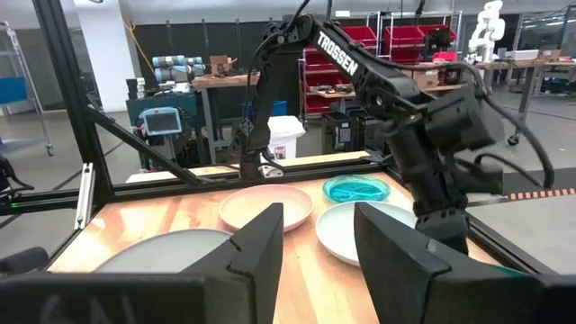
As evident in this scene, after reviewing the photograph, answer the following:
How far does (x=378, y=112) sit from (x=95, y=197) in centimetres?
66.3

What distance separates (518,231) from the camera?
6.643 ft

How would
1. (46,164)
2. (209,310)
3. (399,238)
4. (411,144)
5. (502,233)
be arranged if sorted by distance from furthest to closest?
(46,164)
(502,233)
(411,144)
(399,238)
(209,310)

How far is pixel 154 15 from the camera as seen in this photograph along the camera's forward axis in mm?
4348

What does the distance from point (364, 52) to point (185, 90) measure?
8.068ft

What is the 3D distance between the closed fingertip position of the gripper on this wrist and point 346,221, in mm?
487

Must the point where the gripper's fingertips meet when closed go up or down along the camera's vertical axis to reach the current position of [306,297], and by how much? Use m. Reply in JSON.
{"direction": "down", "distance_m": 0.167}

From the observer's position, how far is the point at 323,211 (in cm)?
62.4

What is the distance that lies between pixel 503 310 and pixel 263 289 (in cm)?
4.7

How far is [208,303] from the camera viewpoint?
36 mm

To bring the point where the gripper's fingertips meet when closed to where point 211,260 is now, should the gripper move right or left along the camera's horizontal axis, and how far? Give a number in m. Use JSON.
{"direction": "left", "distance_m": 0.027}

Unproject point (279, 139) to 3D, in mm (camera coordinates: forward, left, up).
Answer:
(2366, 81, 205)

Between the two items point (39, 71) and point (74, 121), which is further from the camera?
point (39, 71)

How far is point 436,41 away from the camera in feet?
13.615

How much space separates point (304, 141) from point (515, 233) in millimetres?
2260

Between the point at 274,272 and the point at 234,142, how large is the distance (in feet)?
2.151

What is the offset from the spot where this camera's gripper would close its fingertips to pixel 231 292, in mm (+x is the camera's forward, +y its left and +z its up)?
(-63, 20, -2)

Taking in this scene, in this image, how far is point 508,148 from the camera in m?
3.494

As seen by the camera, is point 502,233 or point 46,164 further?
point 46,164

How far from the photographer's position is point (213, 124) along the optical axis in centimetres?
280.7

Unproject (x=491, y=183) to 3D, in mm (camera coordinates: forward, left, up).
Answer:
(364, -256, -24)

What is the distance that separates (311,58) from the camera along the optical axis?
3917 mm

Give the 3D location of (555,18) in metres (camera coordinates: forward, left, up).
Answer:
(4.697, -4.322, 2.371)

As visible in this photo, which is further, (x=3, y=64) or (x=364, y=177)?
(x=3, y=64)

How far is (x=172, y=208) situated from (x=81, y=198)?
0.190 meters

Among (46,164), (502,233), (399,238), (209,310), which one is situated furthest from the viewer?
(46,164)

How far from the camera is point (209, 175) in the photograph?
0.785 metres
